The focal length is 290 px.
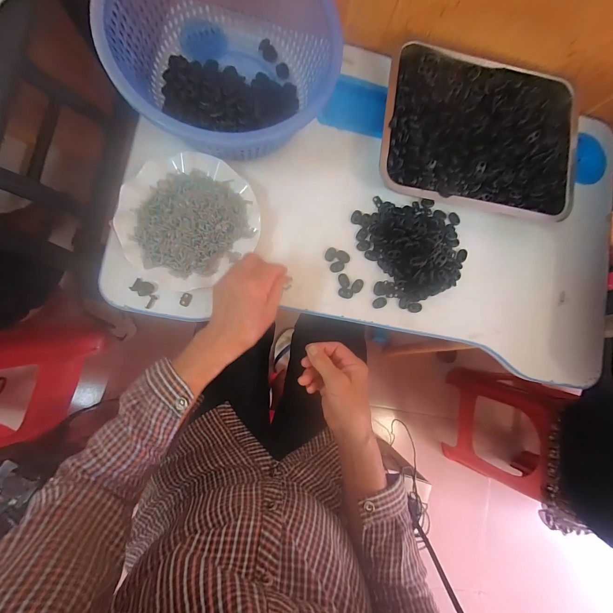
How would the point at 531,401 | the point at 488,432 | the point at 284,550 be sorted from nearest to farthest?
1. the point at 284,550
2. the point at 531,401
3. the point at 488,432

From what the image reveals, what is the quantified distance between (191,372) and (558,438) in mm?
867

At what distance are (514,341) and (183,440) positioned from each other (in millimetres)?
546

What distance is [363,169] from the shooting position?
46.3 centimetres

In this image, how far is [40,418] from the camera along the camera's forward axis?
2.544 feet

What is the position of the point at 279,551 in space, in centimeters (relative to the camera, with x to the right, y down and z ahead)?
(-2.7, 23.9, 28.6)

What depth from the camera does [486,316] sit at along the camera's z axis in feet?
1.561

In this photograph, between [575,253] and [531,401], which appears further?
[531,401]

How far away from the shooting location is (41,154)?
0.441m

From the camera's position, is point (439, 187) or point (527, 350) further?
point (527, 350)

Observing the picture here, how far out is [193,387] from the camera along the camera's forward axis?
1.060 ft

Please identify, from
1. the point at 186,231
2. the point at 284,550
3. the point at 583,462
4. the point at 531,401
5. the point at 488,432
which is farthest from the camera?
the point at 488,432

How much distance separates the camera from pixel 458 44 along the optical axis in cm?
44.9

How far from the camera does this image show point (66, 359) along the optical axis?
2.743 ft

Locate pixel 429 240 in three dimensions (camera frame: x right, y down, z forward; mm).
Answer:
(181, -98, 432)

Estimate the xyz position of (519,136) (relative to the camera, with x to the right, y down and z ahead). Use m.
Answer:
(0.323, -0.257, 0.444)

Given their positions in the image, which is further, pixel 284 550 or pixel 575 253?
pixel 575 253

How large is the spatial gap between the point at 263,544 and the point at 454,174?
20.50 inches

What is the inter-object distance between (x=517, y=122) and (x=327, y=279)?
0.377m

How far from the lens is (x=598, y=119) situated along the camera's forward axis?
0.517 metres

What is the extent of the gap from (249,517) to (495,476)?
0.966m

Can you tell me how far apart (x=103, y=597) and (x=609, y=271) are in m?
0.801

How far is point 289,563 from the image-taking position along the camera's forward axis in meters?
0.281
